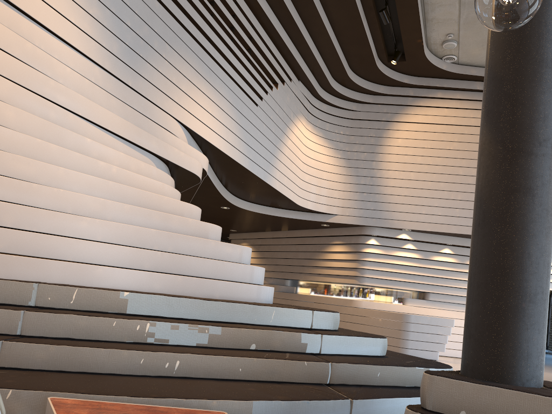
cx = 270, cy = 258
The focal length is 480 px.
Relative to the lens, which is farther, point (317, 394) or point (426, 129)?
point (426, 129)

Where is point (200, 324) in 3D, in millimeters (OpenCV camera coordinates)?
(-517, 489, 3529)

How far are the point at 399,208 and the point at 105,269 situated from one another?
7857mm

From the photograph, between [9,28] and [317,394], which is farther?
[9,28]

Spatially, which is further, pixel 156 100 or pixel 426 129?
pixel 426 129

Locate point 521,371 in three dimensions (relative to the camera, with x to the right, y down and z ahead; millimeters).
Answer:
(1173, 527, 2221)

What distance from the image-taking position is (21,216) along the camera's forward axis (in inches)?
132

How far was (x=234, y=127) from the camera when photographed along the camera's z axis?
6.84 metres

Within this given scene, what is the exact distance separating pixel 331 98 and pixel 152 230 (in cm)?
740

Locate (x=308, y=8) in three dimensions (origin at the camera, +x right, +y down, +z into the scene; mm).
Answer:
(601, -3989, 7598)

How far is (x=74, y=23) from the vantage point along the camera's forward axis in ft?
13.0

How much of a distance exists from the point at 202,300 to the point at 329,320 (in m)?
1.21

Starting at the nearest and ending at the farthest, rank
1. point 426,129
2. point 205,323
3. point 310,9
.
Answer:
point 205,323
point 310,9
point 426,129

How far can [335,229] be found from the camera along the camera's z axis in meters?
11.2

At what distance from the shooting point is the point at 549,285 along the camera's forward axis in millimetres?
2314

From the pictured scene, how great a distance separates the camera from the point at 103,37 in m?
4.30

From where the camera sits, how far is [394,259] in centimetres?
1075

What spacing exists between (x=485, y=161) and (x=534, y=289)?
68cm

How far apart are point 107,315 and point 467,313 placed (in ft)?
7.59

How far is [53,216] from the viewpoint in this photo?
11.5 feet

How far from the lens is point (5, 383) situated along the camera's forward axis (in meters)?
2.56

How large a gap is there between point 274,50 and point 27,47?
524 centimetres

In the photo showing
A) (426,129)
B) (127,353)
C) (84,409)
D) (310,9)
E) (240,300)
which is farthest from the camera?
(426,129)
